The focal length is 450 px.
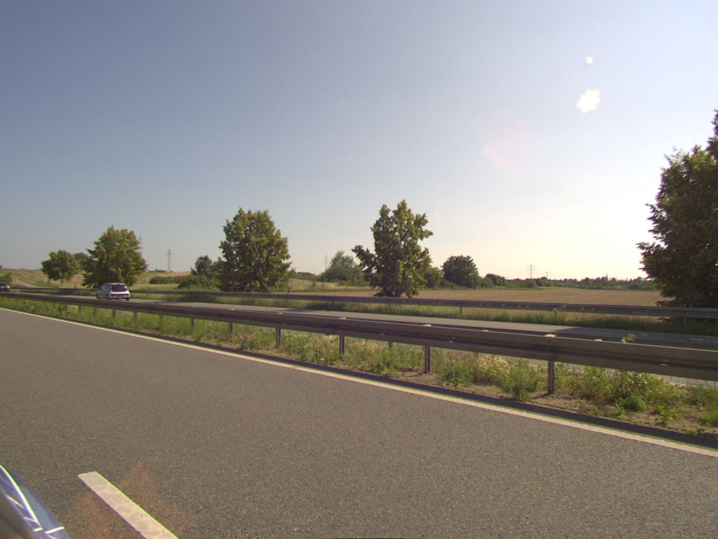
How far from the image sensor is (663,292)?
52.4ft

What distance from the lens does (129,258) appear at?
56205 millimetres

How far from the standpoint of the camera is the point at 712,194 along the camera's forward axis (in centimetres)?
1564

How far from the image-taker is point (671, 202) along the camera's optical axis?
49.9 ft

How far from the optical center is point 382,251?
1033 inches

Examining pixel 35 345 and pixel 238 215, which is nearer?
pixel 35 345

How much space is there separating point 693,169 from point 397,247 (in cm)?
1527

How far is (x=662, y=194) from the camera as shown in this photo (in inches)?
668

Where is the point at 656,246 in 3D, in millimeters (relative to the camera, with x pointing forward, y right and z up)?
(17139, 11623, 872)

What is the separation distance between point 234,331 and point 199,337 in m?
1.07

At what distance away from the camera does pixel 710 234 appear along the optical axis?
46.0 ft

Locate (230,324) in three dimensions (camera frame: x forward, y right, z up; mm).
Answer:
(11338, -3226, -1325)

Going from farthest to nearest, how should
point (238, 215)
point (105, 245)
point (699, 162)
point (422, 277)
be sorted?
point (105, 245) → point (238, 215) → point (422, 277) → point (699, 162)

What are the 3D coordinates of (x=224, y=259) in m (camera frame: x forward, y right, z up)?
(37.18, -11.03, 0.76)

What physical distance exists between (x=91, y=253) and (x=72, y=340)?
51083 millimetres

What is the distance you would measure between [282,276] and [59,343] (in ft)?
86.8

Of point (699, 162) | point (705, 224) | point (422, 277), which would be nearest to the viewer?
point (705, 224)

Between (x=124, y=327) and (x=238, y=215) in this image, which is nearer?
(x=124, y=327)

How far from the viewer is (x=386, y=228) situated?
25874 millimetres

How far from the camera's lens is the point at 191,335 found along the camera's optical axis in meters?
11.8

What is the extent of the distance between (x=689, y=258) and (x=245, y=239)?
2901 cm

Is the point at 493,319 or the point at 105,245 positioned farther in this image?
the point at 105,245

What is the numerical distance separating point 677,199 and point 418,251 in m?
13.3
